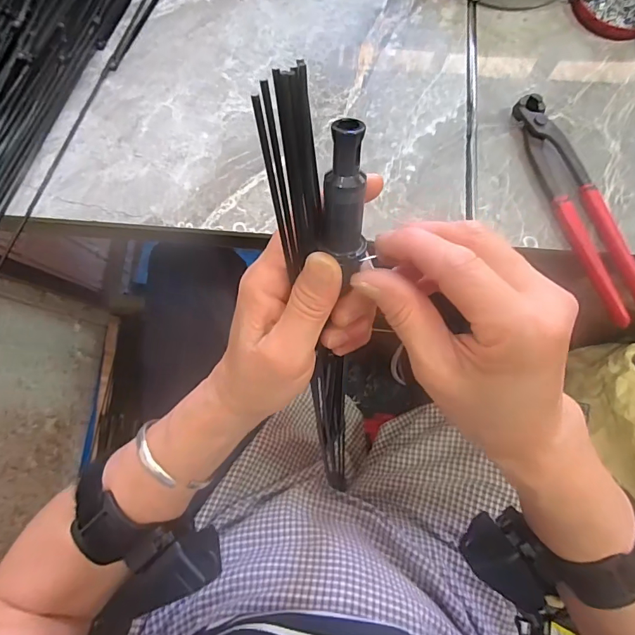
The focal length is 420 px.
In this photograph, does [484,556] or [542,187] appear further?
[542,187]

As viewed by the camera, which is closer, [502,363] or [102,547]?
[502,363]

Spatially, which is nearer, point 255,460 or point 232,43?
point 232,43

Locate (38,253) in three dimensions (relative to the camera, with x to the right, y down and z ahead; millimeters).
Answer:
(-515, -121, 770)

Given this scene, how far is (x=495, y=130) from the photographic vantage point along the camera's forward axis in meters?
0.359

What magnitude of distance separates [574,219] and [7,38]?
1.623ft

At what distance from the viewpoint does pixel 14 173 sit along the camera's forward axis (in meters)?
0.366

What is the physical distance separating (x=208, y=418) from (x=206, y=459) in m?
0.039

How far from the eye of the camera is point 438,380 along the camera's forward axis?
19.5 centimetres

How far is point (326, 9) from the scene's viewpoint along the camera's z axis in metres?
0.385

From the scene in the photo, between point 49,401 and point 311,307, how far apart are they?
0.880 meters

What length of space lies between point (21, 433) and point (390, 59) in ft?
2.884

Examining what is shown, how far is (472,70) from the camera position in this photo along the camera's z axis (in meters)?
0.370

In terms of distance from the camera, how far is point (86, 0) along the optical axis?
0.367 meters

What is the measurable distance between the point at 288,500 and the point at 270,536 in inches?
1.56

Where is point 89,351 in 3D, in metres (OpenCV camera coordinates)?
(-0.530, 0.077, 0.978)

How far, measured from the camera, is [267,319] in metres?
0.215

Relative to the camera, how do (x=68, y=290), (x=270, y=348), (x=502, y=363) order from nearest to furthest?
(x=502, y=363) < (x=270, y=348) < (x=68, y=290)

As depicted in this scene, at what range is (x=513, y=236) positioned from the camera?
34.5 centimetres

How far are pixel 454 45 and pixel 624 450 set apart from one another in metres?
0.451

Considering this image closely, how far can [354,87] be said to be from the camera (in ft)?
1.216

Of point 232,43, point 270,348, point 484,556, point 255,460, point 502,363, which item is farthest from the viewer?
point 255,460

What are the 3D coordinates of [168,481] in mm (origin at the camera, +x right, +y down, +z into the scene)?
(-92, 101, 264)
